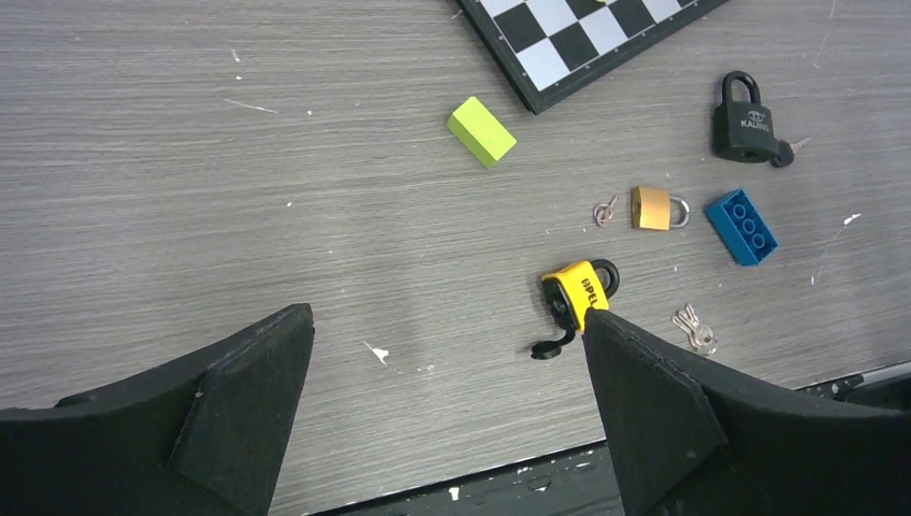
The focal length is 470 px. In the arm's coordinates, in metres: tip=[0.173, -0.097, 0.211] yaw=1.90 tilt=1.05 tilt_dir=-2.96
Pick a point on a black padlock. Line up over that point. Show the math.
Black padlock: at (745, 142)
Where the gripper would land: (382, 327)
Offset right in the picture ≈ 0.320 m
Offset up in the picture ≈ 0.166 m
Picture right, in the arm's axes = (cos(yaw), sin(yaw)) = (cos(1.90), sin(1.90)) = (-0.323, 0.946)
Picture up, in the arm's axes = (-sin(yaw), cos(yaw)) = (-0.946, -0.323)
Move = offset right · picture right + offset up · picture up = 0.320 · (-0.323, 0.946) + 0.166 · (-0.946, -0.323) = (-0.260, 0.249) m
Goal = tip + move = (0.173, -0.097) + (-0.260, 0.249) = (-0.087, 0.152) m
Length of the move = √((-0.260)² + 0.249²) = 0.360 m
Already lined up (within 0.02 m)? 0.360 ≥ 0.02, so no
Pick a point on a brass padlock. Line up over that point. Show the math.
Brass padlock: at (653, 199)
Where the gripper would land: (382, 327)
Offset right in the picture ≈ 0.230 m
Offset up in the picture ≈ 0.110 m
Picture right, in the arm's axes = (cos(yaw), sin(yaw)) = (cos(1.90), sin(1.90)) = (-0.323, 0.946)
Picture up, in the arm's axes = (-sin(yaw), cos(yaw)) = (-0.946, -0.323)
Move = offset right · picture right + offset up · picture up = 0.230 · (-0.323, 0.946) + 0.110 · (-0.946, -0.323) = (-0.178, 0.182) m
Goal = tip + move = (0.173, -0.097) + (-0.178, 0.182) = (-0.005, 0.085) m
Length of the move = √((-0.178)² + 0.182²) = 0.255 m
Already lined up (within 0.02 m)? 0.255 ≥ 0.02, so no
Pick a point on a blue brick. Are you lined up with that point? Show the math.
Blue brick: at (741, 228)
Where the gripper would land: (382, 327)
Offset right in the picture ≈ 0.315 m
Offset up in the picture ≈ 0.088 m
Picture right, in the arm's axes = (cos(yaw), sin(yaw)) = (cos(1.90), sin(1.90)) = (-0.323, 0.946)
Picture up, in the arm's axes = (-sin(yaw), cos(yaw)) = (-0.946, -0.323)
Move = offset right · picture right + offset up · picture up = 0.315 · (-0.323, 0.946) + 0.088 · (-0.946, -0.323) = (-0.185, 0.270) m
Goal = tip + move = (0.173, -0.097) + (-0.185, 0.270) = (-0.012, 0.173) m
Length of the move = √((-0.185)² + 0.270²) = 0.327 m
Lined up (within 0.02 m)? 0.327 ≥ 0.02, so no
